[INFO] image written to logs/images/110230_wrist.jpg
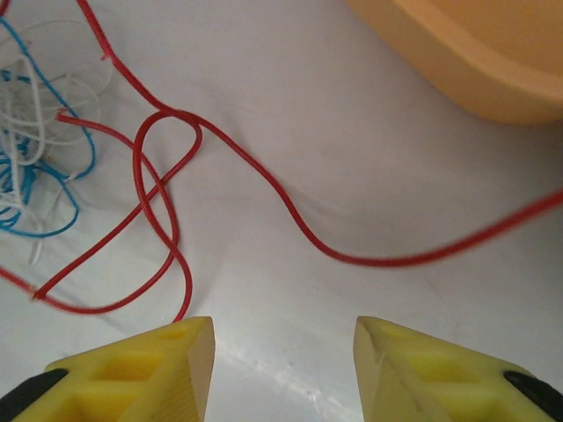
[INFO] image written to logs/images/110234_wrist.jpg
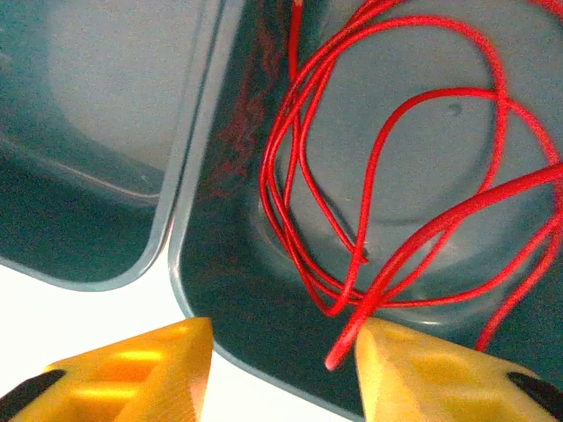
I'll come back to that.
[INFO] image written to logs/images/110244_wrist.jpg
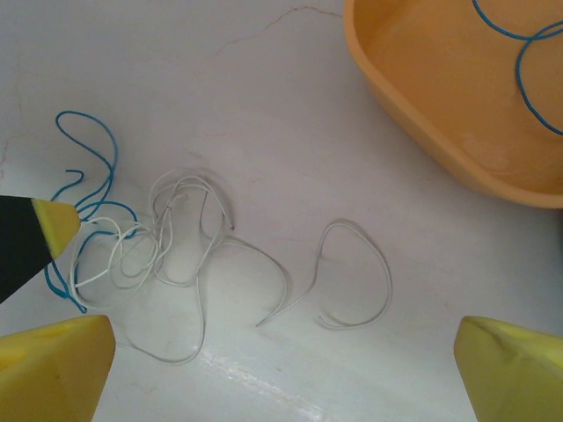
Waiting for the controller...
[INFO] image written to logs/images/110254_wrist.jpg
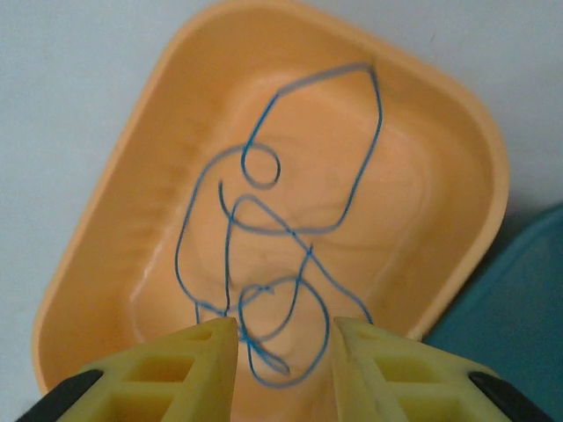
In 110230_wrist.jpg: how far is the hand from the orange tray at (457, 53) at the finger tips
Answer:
8.6 cm
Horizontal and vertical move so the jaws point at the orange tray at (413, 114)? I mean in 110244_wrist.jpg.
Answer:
right 6.0 cm, up 4.0 cm
